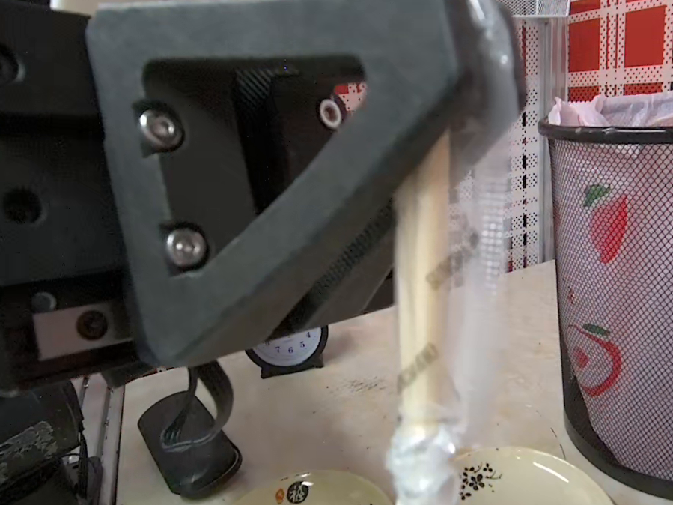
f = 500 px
The distance from the camera to point (331, 16) is 79 mm.
The range from the camera to point (38, 431) is 376 mm.
In this image, the depth of point (272, 247) is roughly 87 mm.
Comparing point (624, 68) with point (179, 218), the object at greater depth is point (624, 68).
In the depth comparison of point (13, 342) and point (649, 162), the closer one is point (13, 342).
